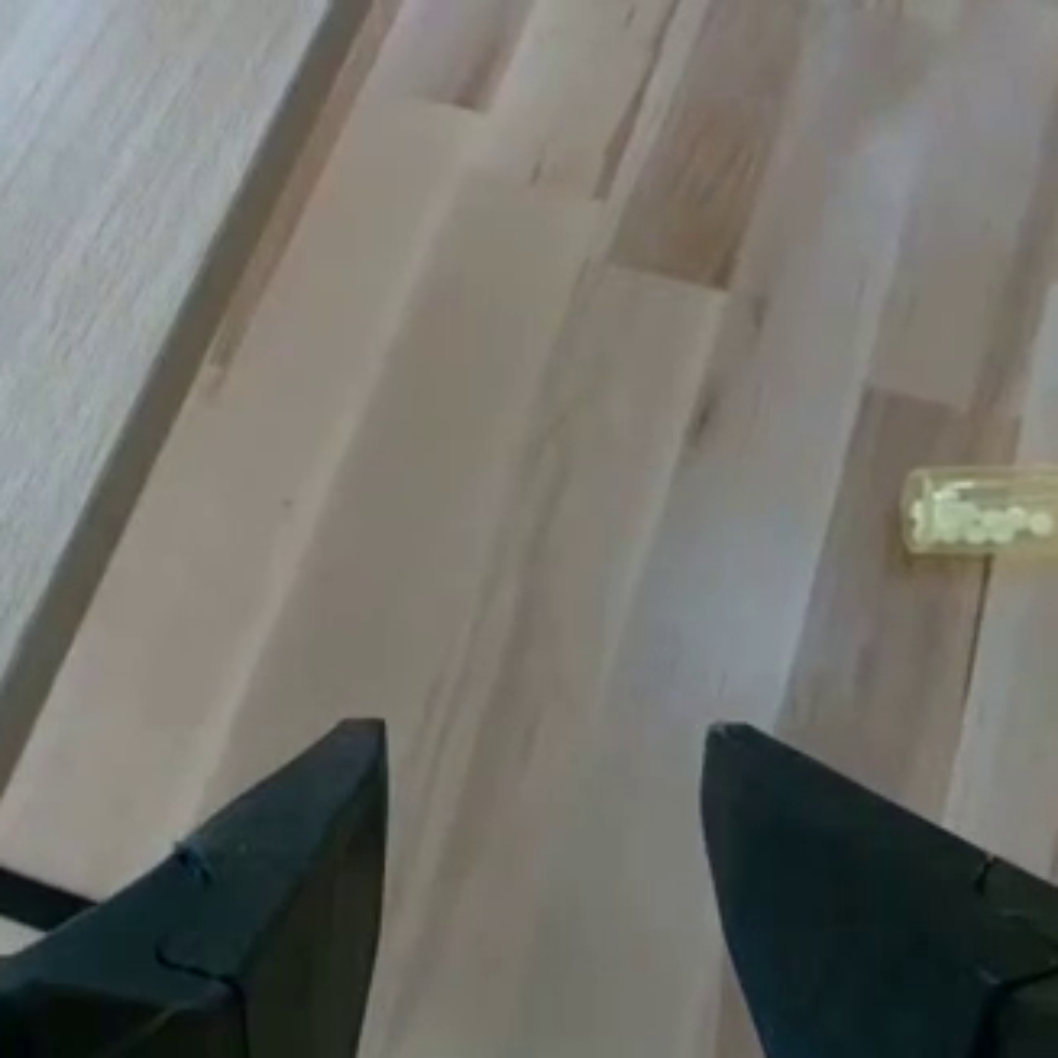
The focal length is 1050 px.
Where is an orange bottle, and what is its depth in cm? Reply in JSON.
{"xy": [1043, 512], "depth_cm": 28.0}
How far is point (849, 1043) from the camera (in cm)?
7.6
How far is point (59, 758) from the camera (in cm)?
28.4
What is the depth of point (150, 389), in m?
0.150
